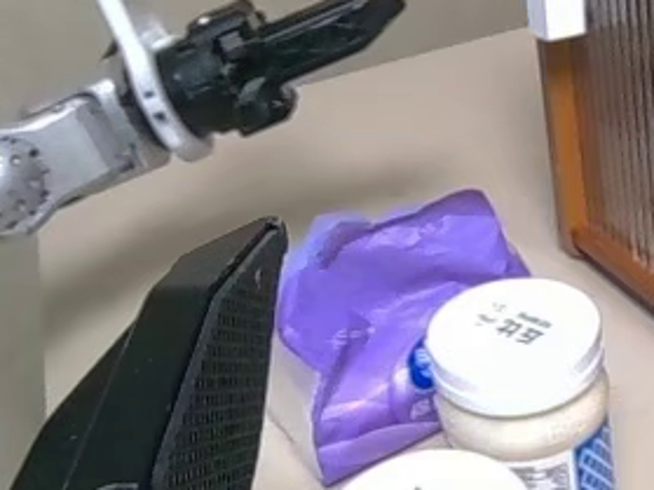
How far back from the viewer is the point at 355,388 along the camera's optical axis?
1.125 ft

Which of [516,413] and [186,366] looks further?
[516,413]

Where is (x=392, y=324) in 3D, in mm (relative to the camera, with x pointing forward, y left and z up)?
(353, -26, -30)

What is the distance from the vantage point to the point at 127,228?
0.574 meters

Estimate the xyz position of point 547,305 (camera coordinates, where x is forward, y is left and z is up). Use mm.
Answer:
(277, -67, -19)

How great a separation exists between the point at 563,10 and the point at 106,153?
0.220 m

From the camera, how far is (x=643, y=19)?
0.335m

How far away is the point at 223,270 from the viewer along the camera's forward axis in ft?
0.310

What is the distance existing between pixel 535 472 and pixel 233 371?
0.195 meters

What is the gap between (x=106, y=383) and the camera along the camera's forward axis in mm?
81

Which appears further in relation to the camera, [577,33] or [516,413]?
[577,33]

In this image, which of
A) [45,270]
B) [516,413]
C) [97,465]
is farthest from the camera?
[45,270]

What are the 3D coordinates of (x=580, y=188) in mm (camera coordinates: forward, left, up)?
(429, -121, 27)

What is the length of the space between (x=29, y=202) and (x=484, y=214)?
209 millimetres

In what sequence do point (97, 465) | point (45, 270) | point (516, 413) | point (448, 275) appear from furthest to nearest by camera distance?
point (45, 270)
point (448, 275)
point (516, 413)
point (97, 465)

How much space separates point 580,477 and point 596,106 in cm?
18.3

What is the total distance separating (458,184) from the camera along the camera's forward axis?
1.757 feet

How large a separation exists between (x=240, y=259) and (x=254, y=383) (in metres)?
0.013

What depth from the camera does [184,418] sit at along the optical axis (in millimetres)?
78

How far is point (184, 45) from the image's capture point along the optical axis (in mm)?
434

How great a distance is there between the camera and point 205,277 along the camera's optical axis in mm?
93

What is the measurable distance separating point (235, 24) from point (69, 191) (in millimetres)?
109

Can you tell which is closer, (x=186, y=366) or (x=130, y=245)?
(x=186, y=366)
